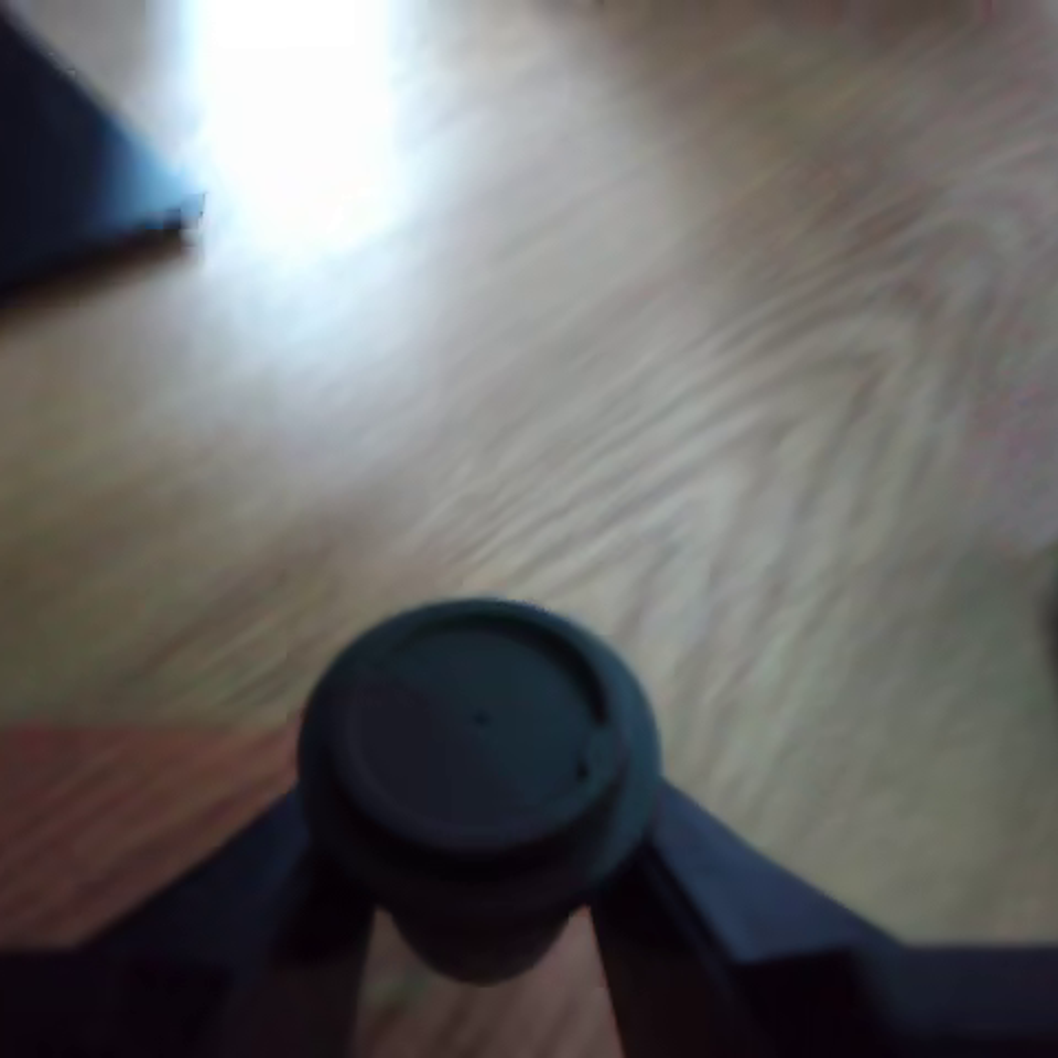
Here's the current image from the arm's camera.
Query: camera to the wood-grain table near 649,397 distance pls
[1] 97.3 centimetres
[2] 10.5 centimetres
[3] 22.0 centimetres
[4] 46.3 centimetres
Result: 3
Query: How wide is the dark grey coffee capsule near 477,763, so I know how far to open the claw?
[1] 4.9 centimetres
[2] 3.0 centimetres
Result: 2
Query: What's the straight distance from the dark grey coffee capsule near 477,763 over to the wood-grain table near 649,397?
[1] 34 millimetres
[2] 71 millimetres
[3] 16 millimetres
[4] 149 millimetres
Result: 4
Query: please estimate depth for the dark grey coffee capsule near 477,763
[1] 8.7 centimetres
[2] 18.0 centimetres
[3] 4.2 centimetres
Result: 1
